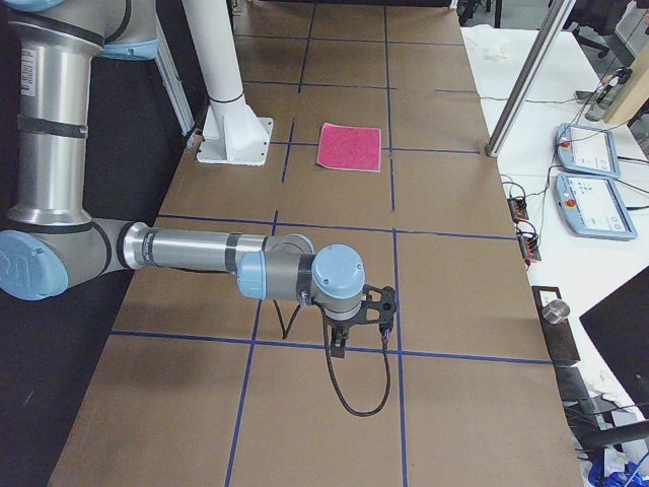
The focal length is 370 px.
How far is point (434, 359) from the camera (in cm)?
99.4
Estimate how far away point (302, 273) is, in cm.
55.8
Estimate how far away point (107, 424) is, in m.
0.91
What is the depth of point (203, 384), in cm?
95.9
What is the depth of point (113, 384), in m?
0.96
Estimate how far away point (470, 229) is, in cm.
123.6
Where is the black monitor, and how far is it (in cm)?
(618, 326), 88.5 cm
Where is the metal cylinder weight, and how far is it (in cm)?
(555, 311), 108.1 cm
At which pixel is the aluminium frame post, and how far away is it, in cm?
(554, 15), 102.5 cm
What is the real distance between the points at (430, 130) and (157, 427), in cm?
137.0
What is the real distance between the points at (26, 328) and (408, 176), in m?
1.20
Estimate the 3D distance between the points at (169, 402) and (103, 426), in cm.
15.6
